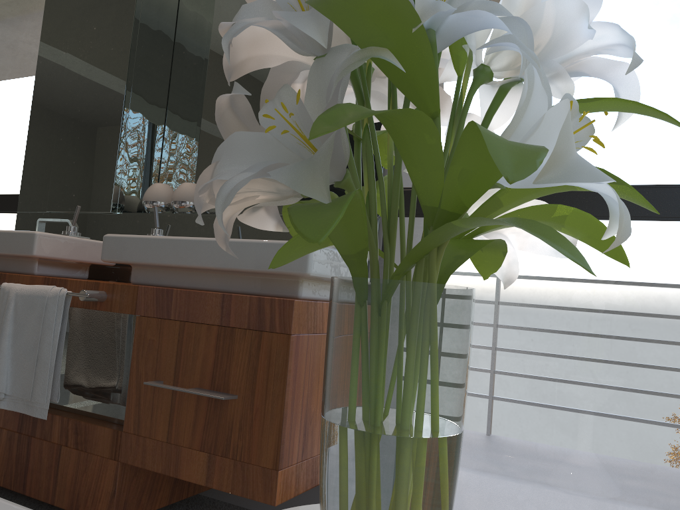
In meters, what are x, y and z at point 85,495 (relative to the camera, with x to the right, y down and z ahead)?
(-0.71, 0.69, 1.64)

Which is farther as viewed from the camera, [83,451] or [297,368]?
[83,451]

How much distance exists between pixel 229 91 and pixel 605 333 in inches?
109

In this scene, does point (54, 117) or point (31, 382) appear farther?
point (54, 117)

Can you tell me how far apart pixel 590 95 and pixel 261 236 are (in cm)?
292

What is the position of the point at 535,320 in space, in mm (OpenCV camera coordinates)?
(1279, 466, 3852)

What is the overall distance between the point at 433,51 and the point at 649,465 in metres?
6.92

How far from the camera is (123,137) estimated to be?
7.90ft

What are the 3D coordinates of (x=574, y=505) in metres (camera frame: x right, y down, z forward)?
(2.30, 2.51, 5.76)

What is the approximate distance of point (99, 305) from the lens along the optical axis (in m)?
1.71

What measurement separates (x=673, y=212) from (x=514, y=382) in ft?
8.23

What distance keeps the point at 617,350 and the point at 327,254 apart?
2.87 metres

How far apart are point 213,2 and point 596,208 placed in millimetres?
1850

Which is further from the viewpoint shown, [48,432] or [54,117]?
[54,117]

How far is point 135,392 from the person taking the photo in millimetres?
1604

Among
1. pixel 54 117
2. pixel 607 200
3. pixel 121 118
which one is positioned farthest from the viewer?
pixel 54 117

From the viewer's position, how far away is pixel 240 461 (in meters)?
1.43

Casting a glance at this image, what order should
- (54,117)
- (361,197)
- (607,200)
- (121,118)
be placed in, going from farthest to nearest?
(54,117) → (121,118) → (607,200) → (361,197)

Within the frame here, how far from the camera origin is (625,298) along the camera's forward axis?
12.3 ft

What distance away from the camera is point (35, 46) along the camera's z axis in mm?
7733

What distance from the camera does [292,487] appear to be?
1.43 meters

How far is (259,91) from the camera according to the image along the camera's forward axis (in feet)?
6.86

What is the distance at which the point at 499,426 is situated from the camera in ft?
12.3
